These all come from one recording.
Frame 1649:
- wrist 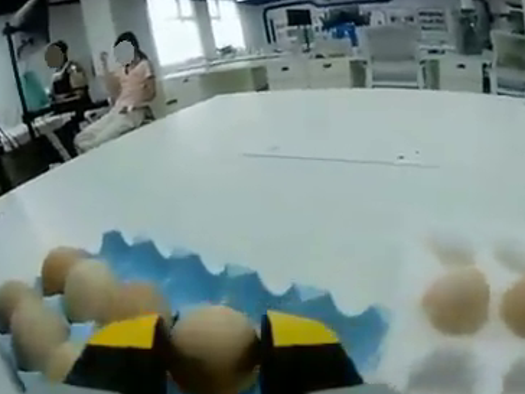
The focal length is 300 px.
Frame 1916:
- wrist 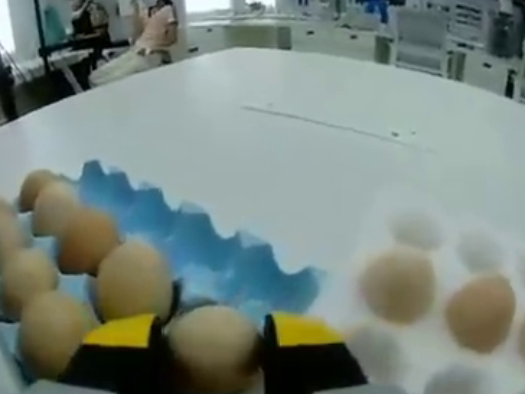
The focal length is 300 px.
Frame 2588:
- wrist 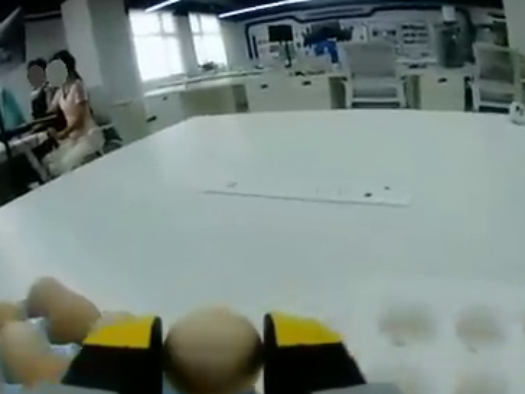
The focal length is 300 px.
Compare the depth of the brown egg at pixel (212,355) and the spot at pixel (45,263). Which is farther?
The spot at pixel (45,263)
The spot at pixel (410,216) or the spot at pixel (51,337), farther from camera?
The spot at pixel (410,216)
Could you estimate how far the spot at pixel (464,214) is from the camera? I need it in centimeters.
30.2 centimeters
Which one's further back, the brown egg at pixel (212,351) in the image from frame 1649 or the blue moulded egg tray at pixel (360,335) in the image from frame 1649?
The blue moulded egg tray
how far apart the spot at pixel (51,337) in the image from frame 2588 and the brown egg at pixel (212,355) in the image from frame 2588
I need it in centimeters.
15.4 centimeters
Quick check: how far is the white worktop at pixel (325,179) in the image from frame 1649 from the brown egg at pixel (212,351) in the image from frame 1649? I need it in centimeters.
29.7 centimeters
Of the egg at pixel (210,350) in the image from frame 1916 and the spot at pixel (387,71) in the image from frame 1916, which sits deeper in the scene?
The spot at pixel (387,71) in the image from frame 1916
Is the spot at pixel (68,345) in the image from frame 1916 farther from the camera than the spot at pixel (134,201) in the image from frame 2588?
No
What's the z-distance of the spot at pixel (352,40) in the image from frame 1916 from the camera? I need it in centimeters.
216.4 centimeters
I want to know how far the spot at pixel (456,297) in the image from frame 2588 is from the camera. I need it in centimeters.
18.6 centimeters
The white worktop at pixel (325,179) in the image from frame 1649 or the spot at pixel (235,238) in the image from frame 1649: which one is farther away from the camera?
The white worktop at pixel (325,179) in the image from frame 1649
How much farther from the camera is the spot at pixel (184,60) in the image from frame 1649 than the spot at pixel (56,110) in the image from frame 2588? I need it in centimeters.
354.6 centimeters
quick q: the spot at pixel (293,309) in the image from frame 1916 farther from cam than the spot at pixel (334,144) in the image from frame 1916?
No
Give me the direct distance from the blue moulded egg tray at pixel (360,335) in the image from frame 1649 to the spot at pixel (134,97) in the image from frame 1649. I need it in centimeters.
231.9 centimeters
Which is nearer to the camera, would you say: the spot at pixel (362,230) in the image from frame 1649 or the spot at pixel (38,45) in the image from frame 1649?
The spot at pixel (362,230) in the image from frame 1649
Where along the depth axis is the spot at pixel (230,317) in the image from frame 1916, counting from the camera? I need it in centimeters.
10.8 centimeters
